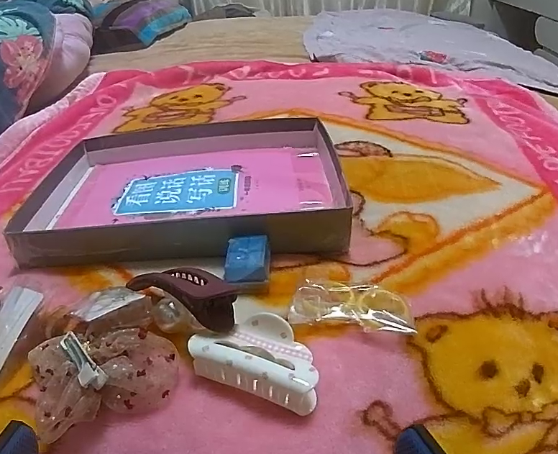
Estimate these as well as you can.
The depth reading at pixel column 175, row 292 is 0.258 m.
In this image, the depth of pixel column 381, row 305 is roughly 0.284 m.
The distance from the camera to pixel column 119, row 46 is 1.343 m.
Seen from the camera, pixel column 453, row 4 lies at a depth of 2.563 m.
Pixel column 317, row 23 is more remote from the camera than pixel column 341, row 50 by 0.525 m.
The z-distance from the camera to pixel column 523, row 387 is 0.239 m.
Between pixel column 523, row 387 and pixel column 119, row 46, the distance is 1.481 m.
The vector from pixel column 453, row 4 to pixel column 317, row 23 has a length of 1.719 m.
